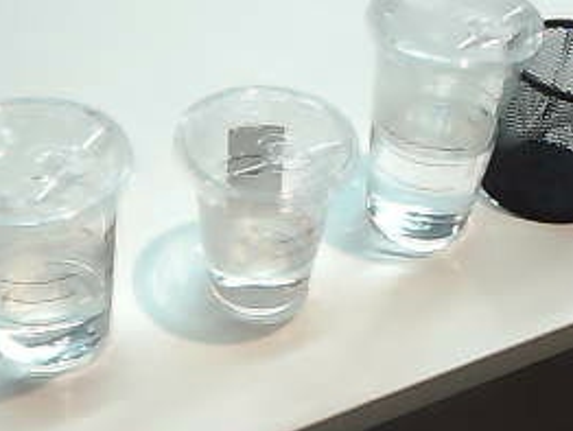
is pixel (510, 55) closer than 90 cm to the camera Yes
What is the distance between the camera and pixel (283, 394)? I need it in centimeters. 52.5 cm
Check: pixel (138, 359) nearer than 34 cm to camera? No
Work out how far pixel (138, 359) is from pixel (510, 55). I need it in centimeters. 25.5 cm
how far is pixel (490, 90) from pixel (344, 294) in real life
I need it in centimeters. 14.6 cm
